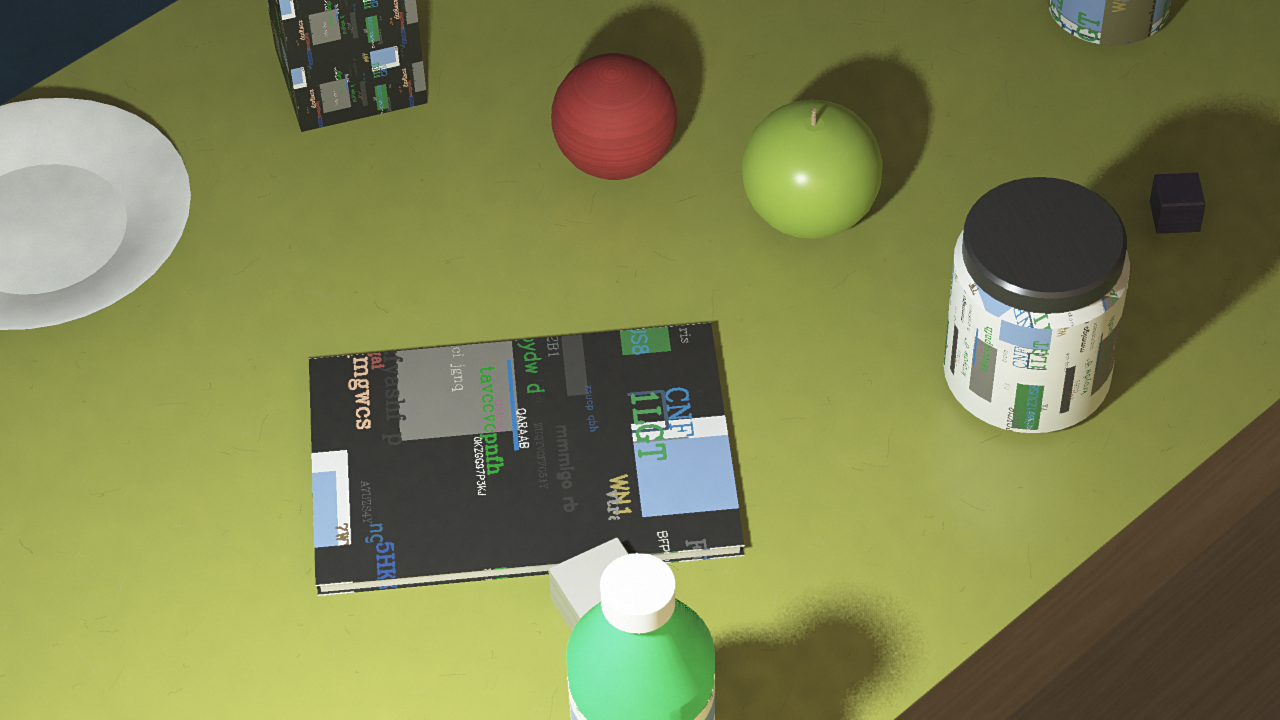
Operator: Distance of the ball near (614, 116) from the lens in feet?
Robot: 4.7 ft
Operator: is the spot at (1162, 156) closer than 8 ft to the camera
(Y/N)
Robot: Y
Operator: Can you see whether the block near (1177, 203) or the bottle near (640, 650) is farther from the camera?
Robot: the block
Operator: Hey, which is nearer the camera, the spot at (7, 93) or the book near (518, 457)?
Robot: the book near (518, 457)
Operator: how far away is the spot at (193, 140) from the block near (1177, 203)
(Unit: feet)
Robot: 1.7 ft
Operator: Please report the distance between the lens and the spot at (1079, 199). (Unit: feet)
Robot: 4.4 ft
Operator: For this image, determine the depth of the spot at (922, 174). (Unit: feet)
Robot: 4.9 ft
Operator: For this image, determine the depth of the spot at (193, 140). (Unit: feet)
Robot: 5.0 ft
